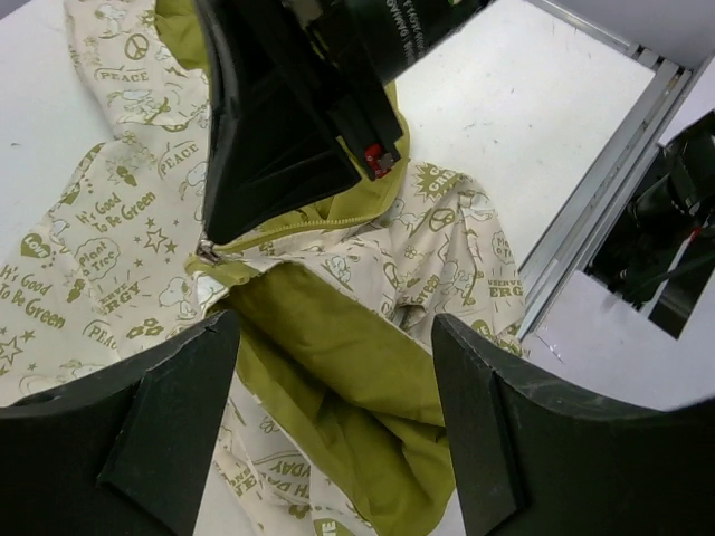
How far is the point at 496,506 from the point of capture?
8.7cm

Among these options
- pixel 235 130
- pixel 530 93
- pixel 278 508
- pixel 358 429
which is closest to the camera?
pixel 235 130

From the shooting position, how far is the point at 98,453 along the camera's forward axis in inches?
2.83

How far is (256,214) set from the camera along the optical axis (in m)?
0.214

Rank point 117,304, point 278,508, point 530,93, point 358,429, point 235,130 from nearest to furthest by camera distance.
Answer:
point 235,130 → point 278,508 → point 358,429 → point 117,304 → point 530,93

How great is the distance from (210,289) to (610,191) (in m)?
0.487

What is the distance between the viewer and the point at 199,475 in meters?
0.118

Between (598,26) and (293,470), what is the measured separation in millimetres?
688

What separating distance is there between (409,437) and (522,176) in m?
0.321

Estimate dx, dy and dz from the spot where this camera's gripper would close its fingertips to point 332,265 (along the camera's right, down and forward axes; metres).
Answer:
(-0.008, -0.022, 0.191)

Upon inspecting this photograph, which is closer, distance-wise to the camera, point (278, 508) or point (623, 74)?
point (278, 508)

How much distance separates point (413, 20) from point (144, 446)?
0.516 feet

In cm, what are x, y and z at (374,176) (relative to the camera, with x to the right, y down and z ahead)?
(1.1, -4.2, 19.5)

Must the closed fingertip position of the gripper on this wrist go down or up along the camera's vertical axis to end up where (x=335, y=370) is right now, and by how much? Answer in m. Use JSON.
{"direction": "down", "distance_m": 0.052}

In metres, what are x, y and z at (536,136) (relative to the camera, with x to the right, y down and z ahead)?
(0.226, -0.163, 0.524)

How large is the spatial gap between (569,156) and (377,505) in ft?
1.432

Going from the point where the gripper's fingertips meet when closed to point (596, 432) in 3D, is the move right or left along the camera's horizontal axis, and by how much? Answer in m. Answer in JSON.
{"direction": "right", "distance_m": 0.034}

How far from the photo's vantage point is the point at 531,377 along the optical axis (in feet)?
0.291

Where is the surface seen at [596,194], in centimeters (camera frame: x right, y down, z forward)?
(28.5, -9.0, 50.4)

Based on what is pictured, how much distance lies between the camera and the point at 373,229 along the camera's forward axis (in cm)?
45.4

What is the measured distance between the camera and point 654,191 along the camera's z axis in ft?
1.466

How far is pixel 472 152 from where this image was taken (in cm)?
51.4

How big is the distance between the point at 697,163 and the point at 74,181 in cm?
60.1

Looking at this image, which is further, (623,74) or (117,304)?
(623,74)

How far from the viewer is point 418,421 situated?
36.9 cm

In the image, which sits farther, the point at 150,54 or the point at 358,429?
the point at 150,54

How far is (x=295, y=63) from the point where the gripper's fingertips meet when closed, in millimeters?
91
